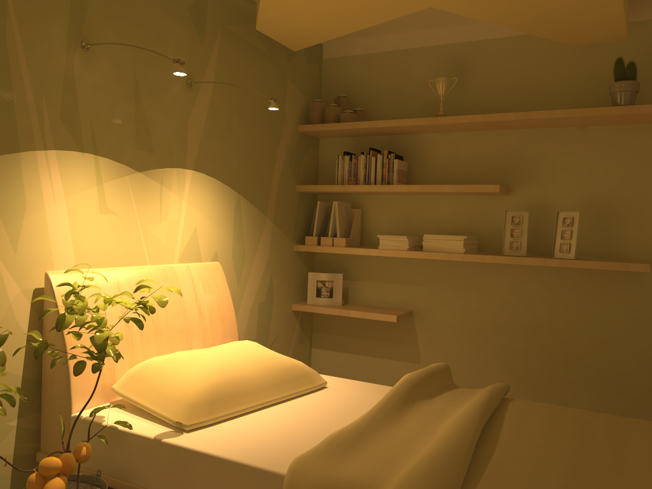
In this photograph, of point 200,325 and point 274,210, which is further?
point 274,210

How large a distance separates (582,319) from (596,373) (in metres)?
0.31

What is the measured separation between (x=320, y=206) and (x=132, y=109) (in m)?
1.55

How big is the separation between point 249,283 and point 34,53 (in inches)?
67.1

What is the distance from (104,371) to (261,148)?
1688 mm

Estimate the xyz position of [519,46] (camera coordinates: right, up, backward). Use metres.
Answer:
(1.16, 1.19, -3.40)

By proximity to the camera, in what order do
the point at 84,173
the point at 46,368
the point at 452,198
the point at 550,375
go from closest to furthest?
the point at 46,368 → the point at 84,173 → the point at 550,375 → the point at 452,198

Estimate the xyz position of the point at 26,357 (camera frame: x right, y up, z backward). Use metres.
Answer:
(-1.12, -0.42, -2.12)

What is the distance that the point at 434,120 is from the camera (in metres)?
3.34

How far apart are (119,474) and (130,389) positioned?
0.31 metres

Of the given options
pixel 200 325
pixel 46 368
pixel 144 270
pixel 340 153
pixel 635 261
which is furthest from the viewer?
pixel 340 153

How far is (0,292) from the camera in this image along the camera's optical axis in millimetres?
2017

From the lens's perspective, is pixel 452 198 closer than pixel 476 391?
No

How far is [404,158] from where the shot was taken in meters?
3.75

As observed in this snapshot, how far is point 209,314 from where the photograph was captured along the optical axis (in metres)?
2.80

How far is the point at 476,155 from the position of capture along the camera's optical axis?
11.6 ft

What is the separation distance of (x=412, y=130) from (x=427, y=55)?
1.72 ft

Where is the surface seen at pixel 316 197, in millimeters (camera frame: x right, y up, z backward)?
(-71, 335, -4037)

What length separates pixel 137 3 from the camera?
2.51 m

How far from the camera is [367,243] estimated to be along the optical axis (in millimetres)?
3874

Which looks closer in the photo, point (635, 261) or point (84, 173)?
point (84, 173)

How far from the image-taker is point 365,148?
12.7 feet

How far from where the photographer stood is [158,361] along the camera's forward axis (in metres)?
2.21
